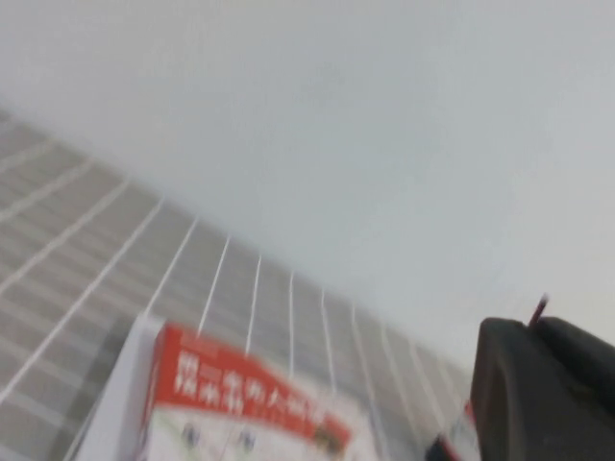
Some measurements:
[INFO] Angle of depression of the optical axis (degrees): 14
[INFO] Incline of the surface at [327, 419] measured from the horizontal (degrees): 1
